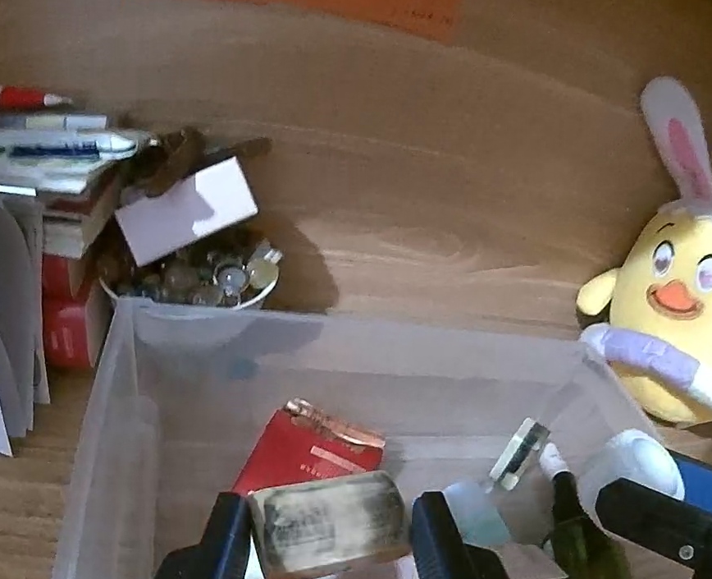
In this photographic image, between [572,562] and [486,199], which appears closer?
[572,562]

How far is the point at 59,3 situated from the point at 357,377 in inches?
11.55

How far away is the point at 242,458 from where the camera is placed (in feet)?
0.780

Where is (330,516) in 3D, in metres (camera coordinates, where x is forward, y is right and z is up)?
(0.115, -0.006, -0.055)

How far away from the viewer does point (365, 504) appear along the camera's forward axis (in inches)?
4.67

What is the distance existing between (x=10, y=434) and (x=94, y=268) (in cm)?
10.0

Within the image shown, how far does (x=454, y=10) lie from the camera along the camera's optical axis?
0.297m

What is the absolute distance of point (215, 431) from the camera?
0.810 ft

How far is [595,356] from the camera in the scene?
0.270 m

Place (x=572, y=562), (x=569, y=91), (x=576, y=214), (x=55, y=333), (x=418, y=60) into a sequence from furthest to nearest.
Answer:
(x=576, y=214), (x=569, y=91), (x=418, y=60), (x=55, y=333), (x=572, y=562)

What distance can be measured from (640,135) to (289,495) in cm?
40.3

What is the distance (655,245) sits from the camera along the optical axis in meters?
0.353

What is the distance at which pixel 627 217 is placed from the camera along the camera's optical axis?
1.331 feet

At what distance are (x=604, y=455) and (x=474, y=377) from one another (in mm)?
111

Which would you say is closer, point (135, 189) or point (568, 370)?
point (135, 189)

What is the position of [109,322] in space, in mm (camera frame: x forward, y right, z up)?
(278, -148, -15)

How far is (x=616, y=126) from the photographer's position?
14.11 inches

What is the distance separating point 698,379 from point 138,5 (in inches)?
16.99

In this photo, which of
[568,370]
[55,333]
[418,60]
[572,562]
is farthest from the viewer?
[418,60]

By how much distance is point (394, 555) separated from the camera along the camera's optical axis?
4.52 inches

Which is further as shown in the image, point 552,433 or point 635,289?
point 635,289

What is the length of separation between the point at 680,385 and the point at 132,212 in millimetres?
360

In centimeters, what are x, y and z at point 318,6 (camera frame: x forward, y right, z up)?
(28.2, -2.1, 18.0)
